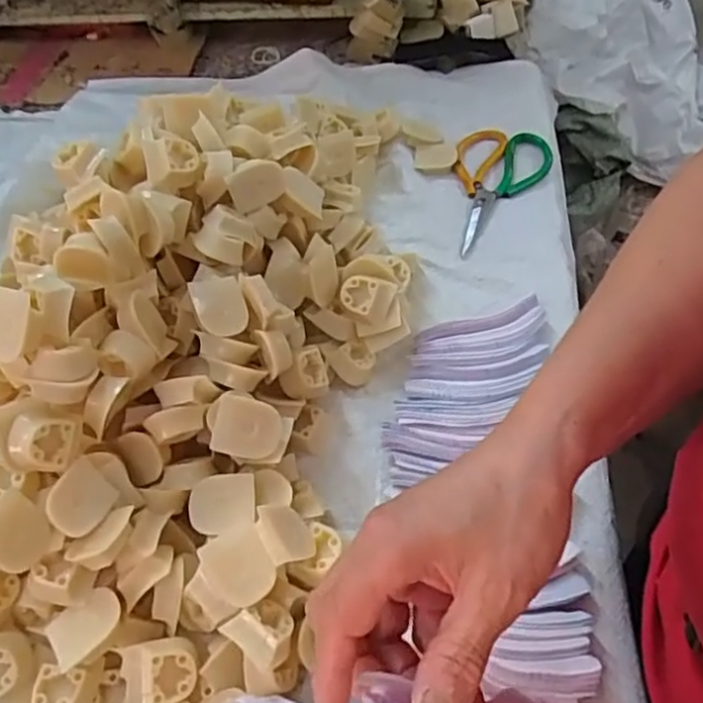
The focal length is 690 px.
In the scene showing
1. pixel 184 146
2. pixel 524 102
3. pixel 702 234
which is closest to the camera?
pixel 702 234

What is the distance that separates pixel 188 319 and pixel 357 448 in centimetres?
17.1

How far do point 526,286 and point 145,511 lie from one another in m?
0.393

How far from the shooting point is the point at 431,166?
0.762 meters

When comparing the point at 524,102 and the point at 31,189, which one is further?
the point at 524,102

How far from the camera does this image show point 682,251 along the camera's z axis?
302 mm

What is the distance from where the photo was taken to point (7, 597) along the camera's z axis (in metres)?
0.468

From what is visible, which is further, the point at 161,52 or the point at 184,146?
the point at 161,52

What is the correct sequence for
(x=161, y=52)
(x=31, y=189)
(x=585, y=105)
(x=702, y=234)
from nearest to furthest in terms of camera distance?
(x=702, y=234) < (x=31, y=189) < (x=161, y=52) < (x=585, y=105)

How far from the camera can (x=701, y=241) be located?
30.1cm

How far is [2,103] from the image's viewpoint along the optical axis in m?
0.897

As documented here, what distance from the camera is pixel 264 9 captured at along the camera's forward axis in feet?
3.007

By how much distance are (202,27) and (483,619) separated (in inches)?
36.57

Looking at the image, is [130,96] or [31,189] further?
[130,96]

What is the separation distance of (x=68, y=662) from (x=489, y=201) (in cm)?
55.7

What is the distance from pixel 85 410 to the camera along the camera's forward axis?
1.538 feet

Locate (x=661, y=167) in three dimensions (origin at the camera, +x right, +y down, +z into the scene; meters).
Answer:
(0.619, -0.370, 1.379)

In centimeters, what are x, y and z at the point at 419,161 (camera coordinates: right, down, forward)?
(7.6, -21.3, 76.1)

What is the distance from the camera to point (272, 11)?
91.6 cm

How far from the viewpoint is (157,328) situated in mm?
507

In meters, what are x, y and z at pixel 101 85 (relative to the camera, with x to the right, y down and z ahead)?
(-0.335, -0.356, 0.882)

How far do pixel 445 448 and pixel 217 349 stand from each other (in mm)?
185

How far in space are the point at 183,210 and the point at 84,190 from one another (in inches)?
2.96
